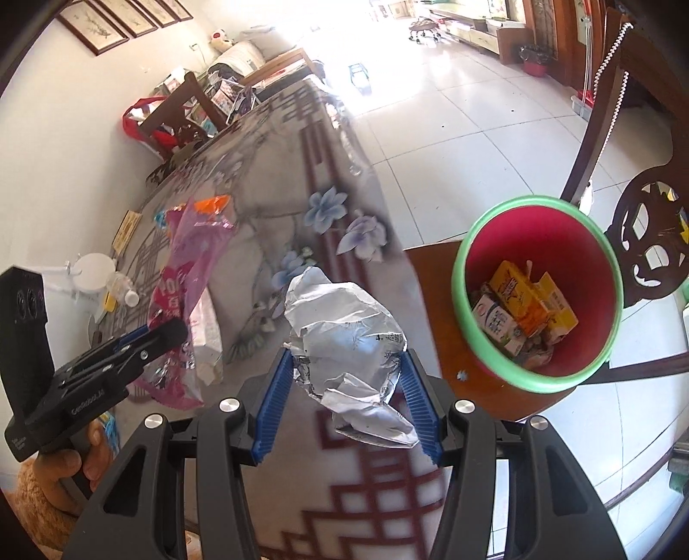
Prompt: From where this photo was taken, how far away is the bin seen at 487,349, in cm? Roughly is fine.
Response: About 24 cm.

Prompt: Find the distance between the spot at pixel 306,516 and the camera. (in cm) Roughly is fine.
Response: Roughly 18 cm.

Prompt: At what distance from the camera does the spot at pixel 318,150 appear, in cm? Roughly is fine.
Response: 35 cm or so.

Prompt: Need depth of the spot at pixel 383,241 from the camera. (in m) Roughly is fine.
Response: Roughly 0.27 m.

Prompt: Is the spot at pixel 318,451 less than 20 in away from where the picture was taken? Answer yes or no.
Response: Yes.

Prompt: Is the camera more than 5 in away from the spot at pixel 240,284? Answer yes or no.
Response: Yes.

